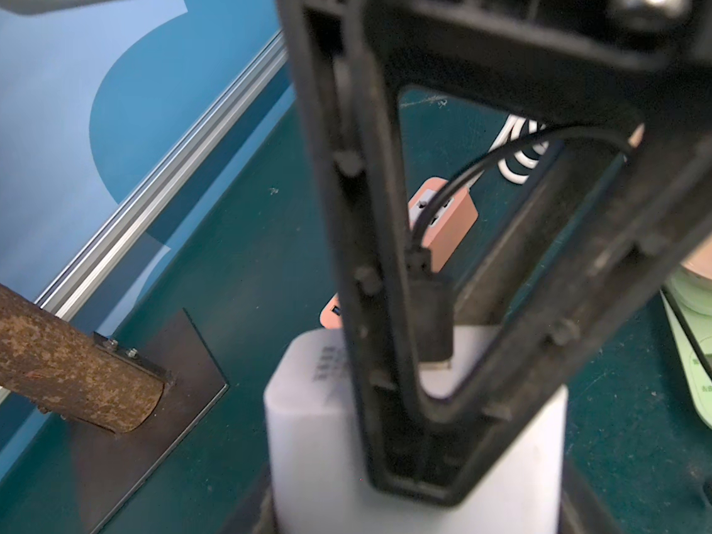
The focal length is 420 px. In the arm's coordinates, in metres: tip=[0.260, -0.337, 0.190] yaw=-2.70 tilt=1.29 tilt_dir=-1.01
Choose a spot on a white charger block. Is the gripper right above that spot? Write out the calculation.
White charger block: pixel (333, 514)
Going straight down, the gripper lands at: (415, 446)
Offset right in the image ≈ -0.003 m
Offset up in the image ≈ -0.016 m
Image right, in the arm's axes = (cos(yaw), sin(yaw)) = (cos(-2.70), sin(-2.70)) = (-0.904, -0.427)
Image up, in the arm's axes = (-sin(yaw), cos(yaw)) = (0.427, -0.904)
Move = offset right * image right + offset up * image up = -0.003 * (-0.904, -0.427) + (-0.016) * (0.427, -0.904) = (-0.004, 0.016) m
New position = tip + move = (0.260, -0.337) + (-0.004, 0.016) = (0.256, -0.321) m
Distance to move = sqrt((-0.004)^2 + 0.016^2) = 0.016 m
Lined up (within 0.02 m)? 0.016 < 0.02, so yes
